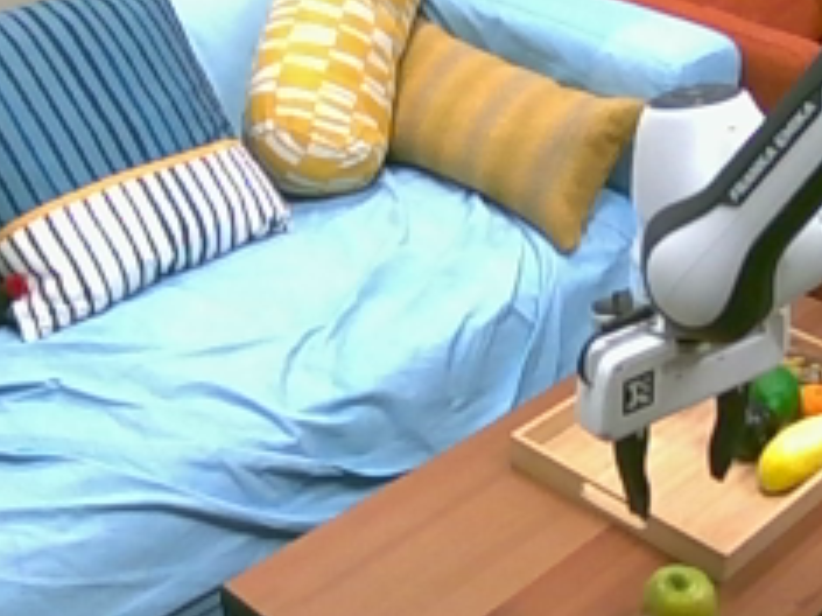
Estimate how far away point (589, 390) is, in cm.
105.9
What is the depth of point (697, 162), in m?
0.98
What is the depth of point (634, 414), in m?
1.08
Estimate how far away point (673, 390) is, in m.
1.09
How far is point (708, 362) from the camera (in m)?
1.10
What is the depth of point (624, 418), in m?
1.07
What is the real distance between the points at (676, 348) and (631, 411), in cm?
6.0
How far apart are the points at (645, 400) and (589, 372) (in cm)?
5.7
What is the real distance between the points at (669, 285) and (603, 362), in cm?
14.7
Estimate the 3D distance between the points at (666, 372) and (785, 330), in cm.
12.3
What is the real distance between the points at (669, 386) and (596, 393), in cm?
7.0
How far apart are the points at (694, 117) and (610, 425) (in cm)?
24.1
